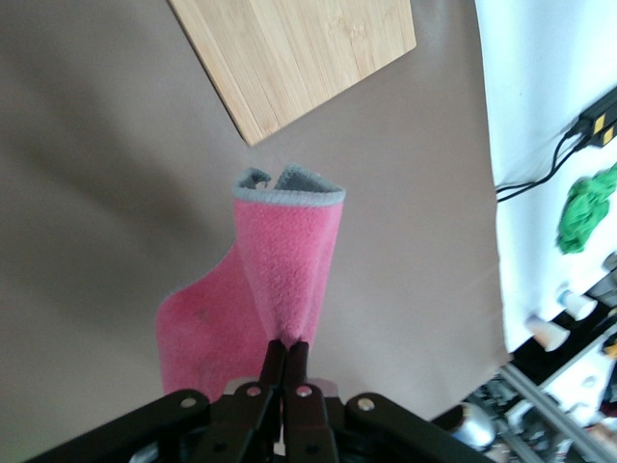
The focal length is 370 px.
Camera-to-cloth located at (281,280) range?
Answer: Roughly 156 mm from the viewpoint.
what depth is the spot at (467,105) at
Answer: The camera is 553 mm from the spot at (467,105).
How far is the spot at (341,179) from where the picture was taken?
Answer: 512 mm.
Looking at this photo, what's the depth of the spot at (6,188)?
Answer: I'd estimate 341 mm.
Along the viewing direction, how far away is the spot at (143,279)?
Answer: It's about 448 mm away.
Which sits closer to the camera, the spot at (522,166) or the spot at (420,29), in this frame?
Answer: The spot at (420,29), it seems.
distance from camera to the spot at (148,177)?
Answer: 394 mm or so.
